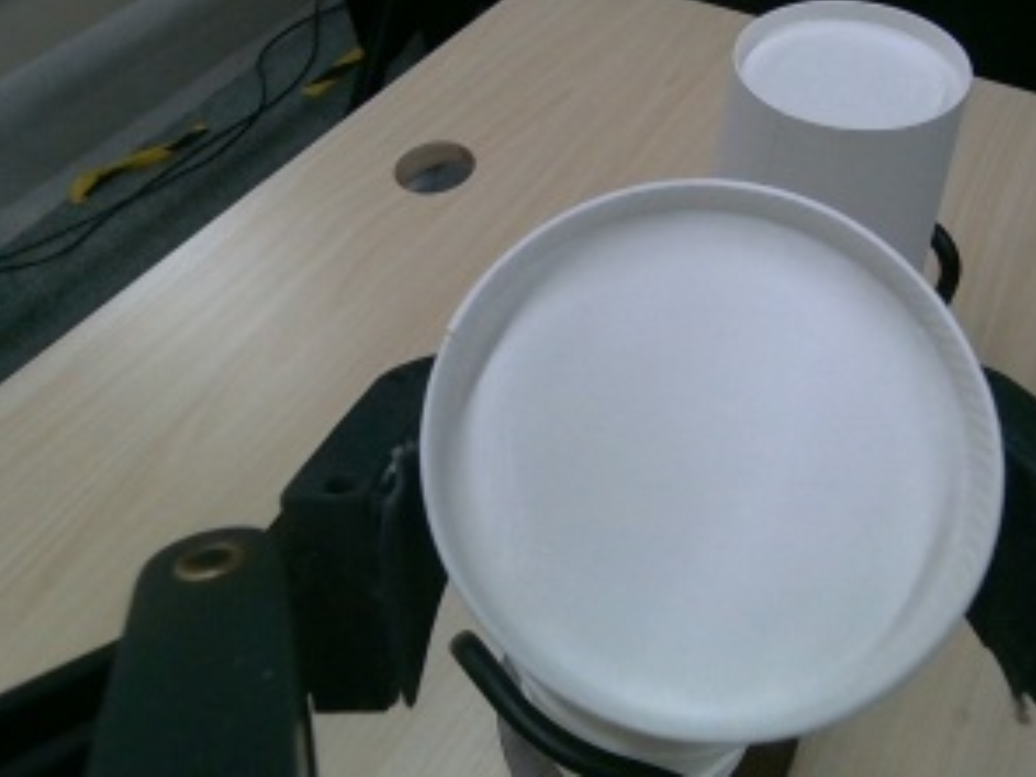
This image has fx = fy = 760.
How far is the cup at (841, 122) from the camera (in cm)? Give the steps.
Real size ≈ 4.9 cm
Edge pixels: (731, 95), (948, 148)
Size in the image = √((948 - 731)² + (148 - 95)²) = 223 px
Distance from the camera = focal length × real size / size in the image = 760 × 4.9 / 223 = 16.7 cm
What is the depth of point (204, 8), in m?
1.742
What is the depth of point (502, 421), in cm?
7.5
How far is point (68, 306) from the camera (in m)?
1.318
